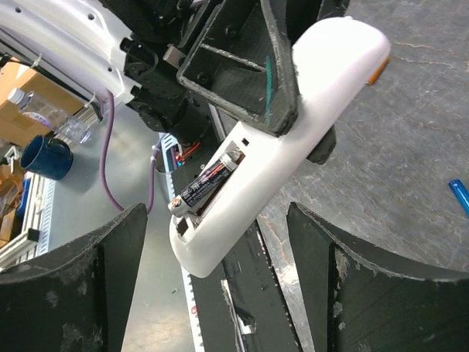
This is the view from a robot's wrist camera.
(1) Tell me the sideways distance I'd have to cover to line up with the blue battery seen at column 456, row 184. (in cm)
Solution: right: 22.8cm
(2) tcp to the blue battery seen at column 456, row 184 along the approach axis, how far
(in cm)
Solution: 8.7cm
